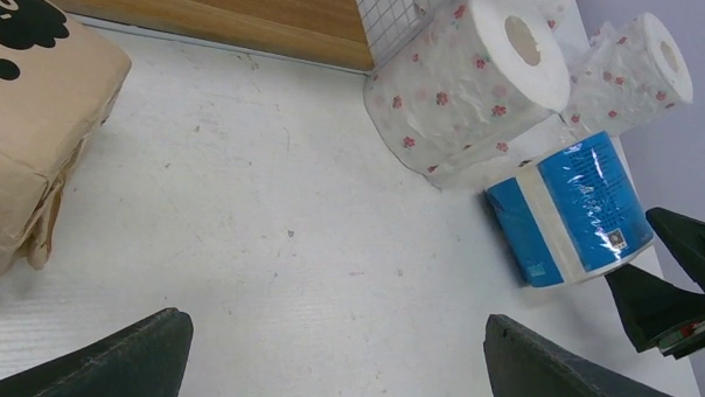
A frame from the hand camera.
(1) Is the blue-wrapped paper towel roll neither left of the centre nor in the exact middle of the photo?
Solution: Yes.
(2) Turning the photo 90 degrees so its right edge becomes the bottom, would the blue-wrapped paper towel roll be below or above the gripper?
Solution: Below.
